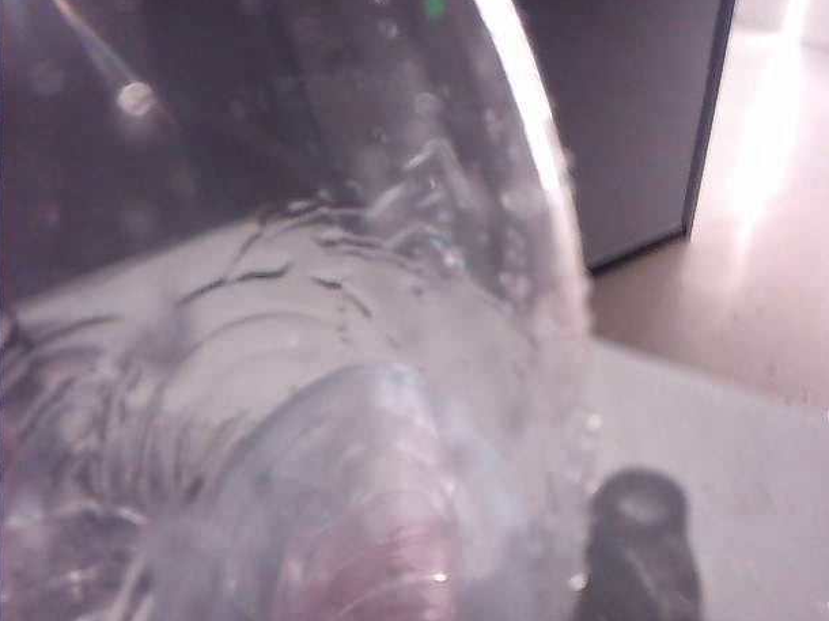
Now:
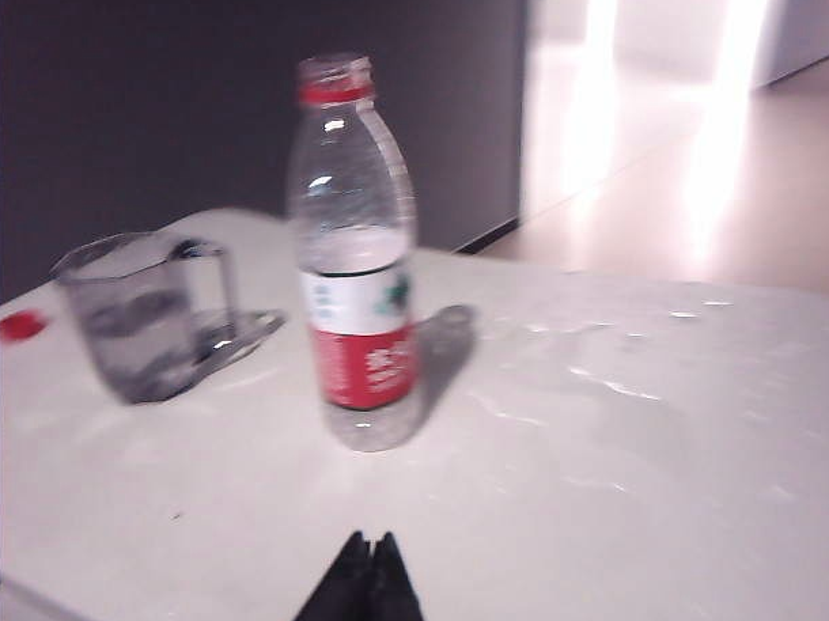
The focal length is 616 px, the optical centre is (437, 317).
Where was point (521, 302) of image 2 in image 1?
[772, 518]
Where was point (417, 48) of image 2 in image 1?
[588, 19]
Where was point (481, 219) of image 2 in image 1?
[634, 227]
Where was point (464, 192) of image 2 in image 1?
[618, 194]
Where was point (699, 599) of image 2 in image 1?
out of view
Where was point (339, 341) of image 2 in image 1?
out of view
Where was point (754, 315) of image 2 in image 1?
out of view
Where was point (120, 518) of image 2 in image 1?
out of view
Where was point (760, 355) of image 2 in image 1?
out of view
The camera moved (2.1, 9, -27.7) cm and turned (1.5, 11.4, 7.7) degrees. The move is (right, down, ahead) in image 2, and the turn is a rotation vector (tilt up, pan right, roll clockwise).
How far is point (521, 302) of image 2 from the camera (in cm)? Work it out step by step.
In image 1: (772, 518)
Lens distortion: small
Corrected for the turn = (772, 518) rotated by (-1.5, -11.4, -7.7) degrees = (651, 483)
Disparity in y = 483 − 302 = 181 px
Pixels from centre = 483 − 317 = 166 px
Depth = (focal length × move down − pixels from centre × move ahead) ÷ disparity = (616 × 9 − 166 × (-27.7)) ÷ 181 = (5544 − (-4598.2)) ÷ 181 = 10142.2 ÷ 181 = 56.0 cm
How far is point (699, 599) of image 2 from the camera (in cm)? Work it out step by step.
In image 1: out of view, so can't triangulate
Estimated depth ≈ 29.6 cm
